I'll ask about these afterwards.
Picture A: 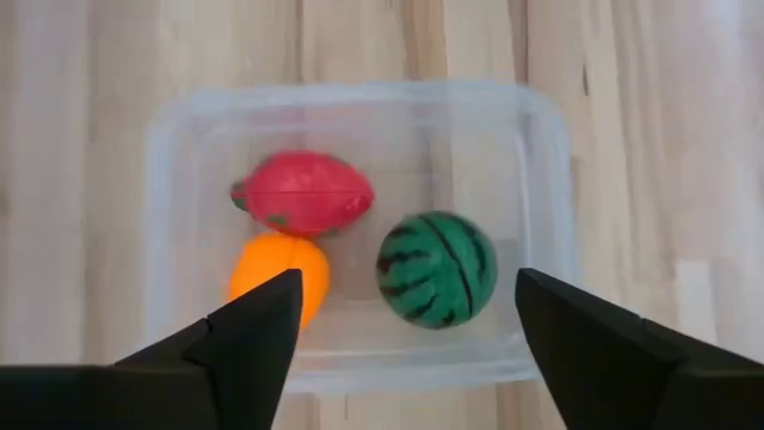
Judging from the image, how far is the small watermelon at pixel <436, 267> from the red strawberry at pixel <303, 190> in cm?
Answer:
7.4
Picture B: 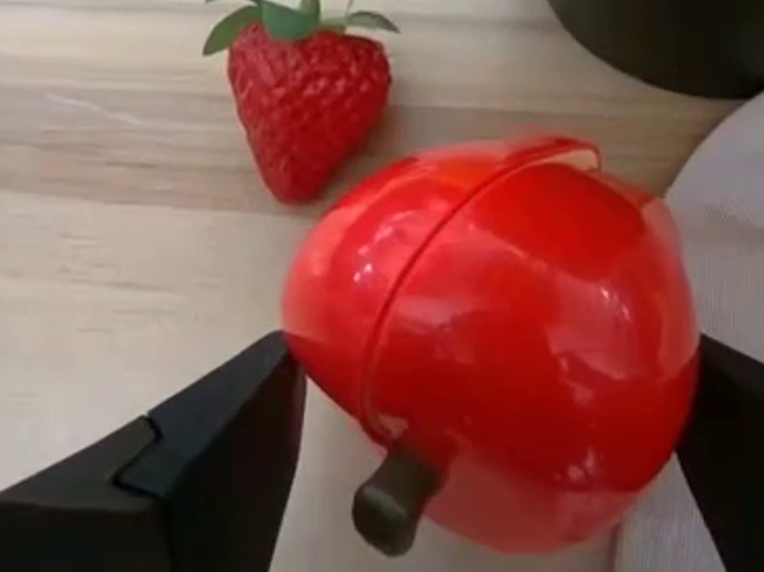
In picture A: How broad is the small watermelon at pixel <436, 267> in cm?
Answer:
6.0
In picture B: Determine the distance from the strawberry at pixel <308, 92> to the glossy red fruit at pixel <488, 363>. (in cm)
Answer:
7.2
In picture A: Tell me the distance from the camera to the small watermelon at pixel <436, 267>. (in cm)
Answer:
17.8
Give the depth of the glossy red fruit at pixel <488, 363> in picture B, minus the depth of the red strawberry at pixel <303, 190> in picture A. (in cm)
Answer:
-11.5
